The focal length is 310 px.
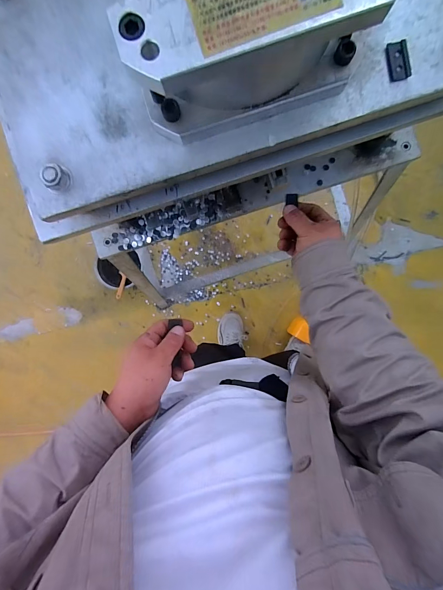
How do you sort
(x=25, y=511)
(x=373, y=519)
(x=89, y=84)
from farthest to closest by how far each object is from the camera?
(x=89, y=84) → (x=25, y=511) → (x=373, y=519)

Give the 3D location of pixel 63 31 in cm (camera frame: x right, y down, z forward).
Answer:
(-16.6, -27.6, 32.0)

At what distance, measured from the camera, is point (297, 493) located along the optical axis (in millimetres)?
224

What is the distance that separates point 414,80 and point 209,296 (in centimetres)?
110.3

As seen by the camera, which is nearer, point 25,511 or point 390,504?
point 390,504

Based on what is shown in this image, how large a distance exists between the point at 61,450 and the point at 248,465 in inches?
7.88

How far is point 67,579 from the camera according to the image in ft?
0.604

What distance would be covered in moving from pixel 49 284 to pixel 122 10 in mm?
1378

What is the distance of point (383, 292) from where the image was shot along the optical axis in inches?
52.99

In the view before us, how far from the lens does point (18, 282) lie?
1401 millimetres

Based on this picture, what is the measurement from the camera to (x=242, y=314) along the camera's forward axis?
4.468ft

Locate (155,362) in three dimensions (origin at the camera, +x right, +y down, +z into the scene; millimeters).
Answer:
(-80, 82, 370)

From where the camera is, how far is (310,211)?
17.81 inches

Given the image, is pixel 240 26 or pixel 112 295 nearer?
pixel 240 26

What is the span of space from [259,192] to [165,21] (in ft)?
1.117

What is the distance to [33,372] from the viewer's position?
1.431 m

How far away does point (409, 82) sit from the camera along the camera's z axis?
31.0 centimetres

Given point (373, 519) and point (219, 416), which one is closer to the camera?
point (373, 519)

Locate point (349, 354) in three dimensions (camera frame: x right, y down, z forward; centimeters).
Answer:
(14.8, 6.9, 35.3)

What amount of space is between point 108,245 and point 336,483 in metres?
0.496

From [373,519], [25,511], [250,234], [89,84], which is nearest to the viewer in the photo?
[373,519]

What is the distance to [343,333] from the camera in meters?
0.364

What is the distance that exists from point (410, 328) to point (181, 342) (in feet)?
4.547
